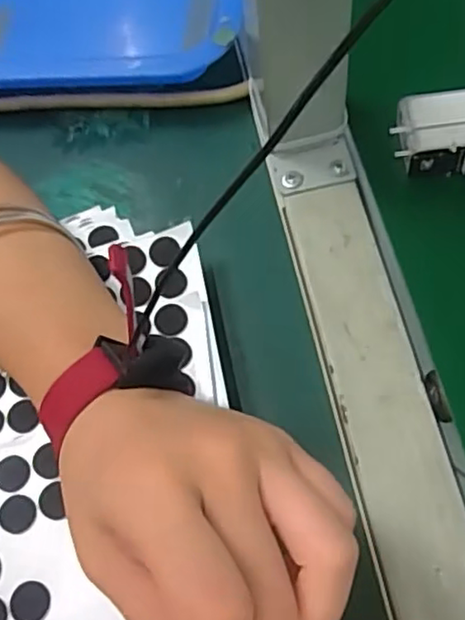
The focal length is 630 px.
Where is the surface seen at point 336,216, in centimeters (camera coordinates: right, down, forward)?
(5.2, -4.6, 31.7)

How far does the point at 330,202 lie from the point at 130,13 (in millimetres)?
236

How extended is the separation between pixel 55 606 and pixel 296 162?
23.3 centimetres

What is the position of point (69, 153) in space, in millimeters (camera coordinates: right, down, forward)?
(-93, -89, 362)

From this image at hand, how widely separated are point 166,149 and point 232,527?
24.4cm

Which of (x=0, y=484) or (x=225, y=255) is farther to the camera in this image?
(x=225, y=255)

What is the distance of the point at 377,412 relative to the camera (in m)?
0.27

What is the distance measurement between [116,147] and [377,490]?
0.23m

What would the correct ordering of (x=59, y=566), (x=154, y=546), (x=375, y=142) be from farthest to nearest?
(x=375, y=142), (x=59, y=566), (x=154, y=546)

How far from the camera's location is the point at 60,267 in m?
0.26

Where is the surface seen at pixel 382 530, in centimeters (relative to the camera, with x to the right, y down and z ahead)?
(6.1, 9.0, 25.5)

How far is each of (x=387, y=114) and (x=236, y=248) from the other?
1.117ft

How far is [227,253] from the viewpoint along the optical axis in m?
0.32

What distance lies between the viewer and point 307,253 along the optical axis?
1.025 feet

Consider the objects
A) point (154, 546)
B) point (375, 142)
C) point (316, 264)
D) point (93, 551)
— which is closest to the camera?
point (154, 546)

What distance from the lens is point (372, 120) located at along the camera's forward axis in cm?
60.3

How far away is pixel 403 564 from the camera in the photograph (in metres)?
0.25

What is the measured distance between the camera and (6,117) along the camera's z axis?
14.69 inches

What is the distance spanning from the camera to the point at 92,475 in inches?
7.35

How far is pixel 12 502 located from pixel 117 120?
0.716ft

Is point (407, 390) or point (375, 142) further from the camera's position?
point (375, 142)

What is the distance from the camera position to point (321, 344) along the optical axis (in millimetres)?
293
